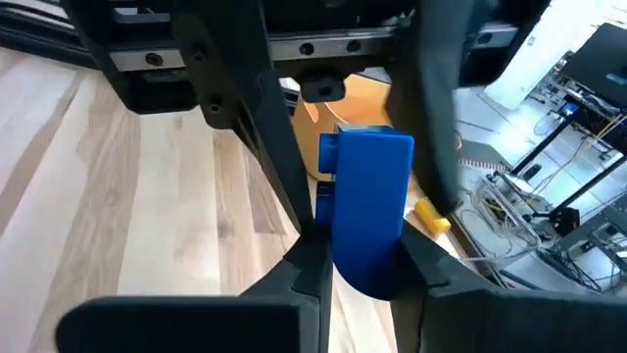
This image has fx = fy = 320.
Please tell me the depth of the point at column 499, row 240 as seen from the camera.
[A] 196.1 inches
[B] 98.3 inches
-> B
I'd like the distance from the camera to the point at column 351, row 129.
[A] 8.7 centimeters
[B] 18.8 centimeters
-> A
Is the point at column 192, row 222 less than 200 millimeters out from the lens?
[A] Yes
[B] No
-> B
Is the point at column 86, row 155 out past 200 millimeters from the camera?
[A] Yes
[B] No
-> A
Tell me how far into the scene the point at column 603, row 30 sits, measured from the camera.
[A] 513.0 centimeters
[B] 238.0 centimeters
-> B
